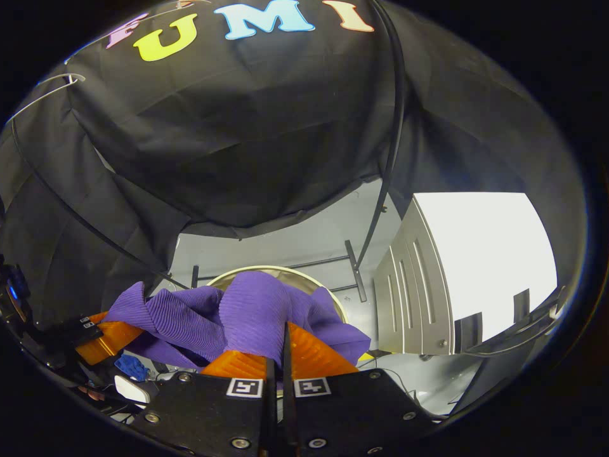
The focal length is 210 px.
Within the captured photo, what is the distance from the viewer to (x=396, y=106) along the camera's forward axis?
25.9 centimetres

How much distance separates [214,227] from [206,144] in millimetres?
622

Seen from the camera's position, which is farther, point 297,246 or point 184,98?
point 297,246

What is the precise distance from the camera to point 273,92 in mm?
588

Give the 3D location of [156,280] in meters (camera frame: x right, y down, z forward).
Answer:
(-0.941, 0.384, 1.012)

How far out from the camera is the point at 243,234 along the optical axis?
1111 mm

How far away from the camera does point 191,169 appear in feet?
2.47

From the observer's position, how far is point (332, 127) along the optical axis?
0.78 m

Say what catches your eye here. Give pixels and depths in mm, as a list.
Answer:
- white cabinet (442, 278): 289 mm

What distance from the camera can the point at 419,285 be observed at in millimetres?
378

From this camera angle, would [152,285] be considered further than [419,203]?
Yes

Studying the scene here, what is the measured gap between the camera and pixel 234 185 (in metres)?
0.88

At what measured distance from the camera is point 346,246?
3.153 ft

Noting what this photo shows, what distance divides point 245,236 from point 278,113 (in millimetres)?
746

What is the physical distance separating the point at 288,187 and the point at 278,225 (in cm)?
25.0

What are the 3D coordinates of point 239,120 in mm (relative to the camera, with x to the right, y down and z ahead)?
(-230, -465, 640)

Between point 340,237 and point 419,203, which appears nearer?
point 419,203

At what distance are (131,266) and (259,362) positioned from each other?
1.24 metres
